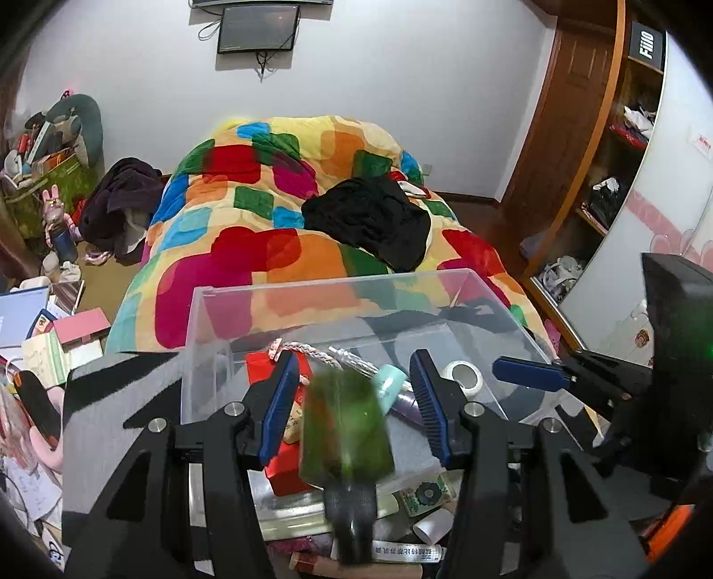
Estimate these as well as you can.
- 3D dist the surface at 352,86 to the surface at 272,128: 95.3 centimetres.
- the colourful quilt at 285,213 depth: 63.4 centimetres.
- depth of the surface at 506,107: 156.6 centimetres.
